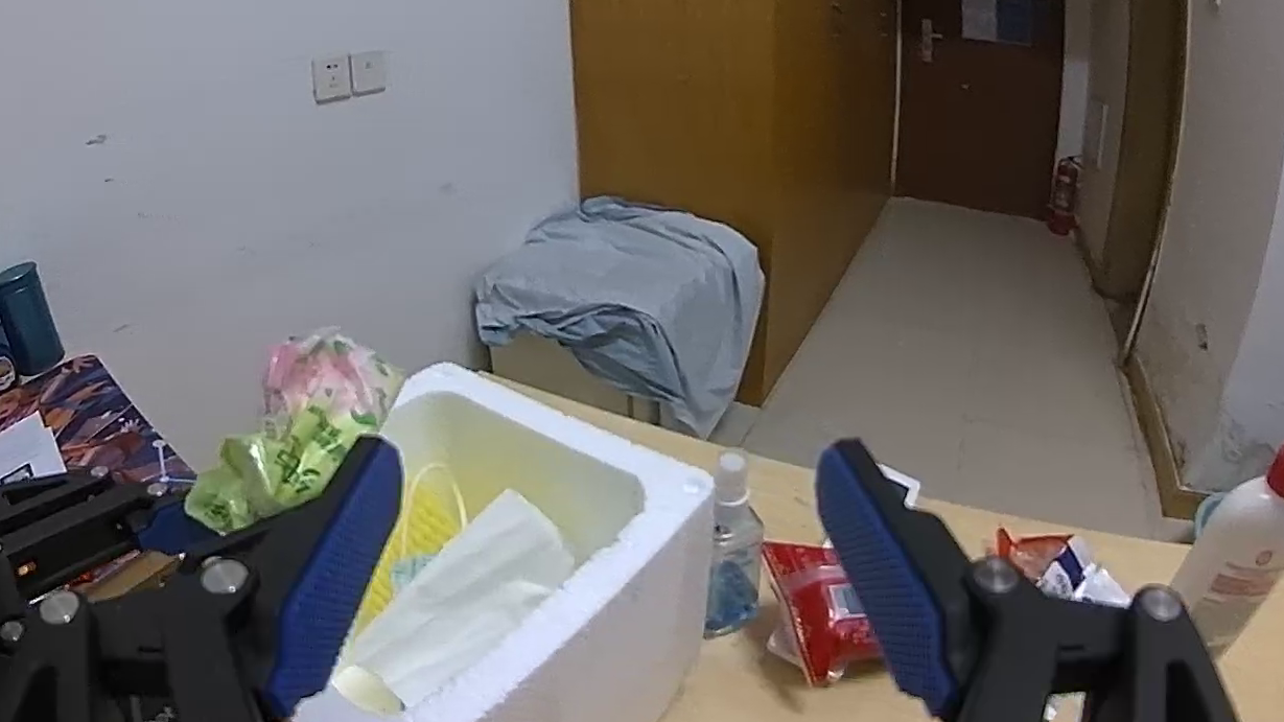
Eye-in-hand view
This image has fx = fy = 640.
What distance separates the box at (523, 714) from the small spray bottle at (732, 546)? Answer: Around 0.175 m
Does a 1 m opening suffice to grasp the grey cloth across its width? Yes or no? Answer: Yes
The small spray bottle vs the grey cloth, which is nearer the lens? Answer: The small spray bottle
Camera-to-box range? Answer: Around 0.165 m
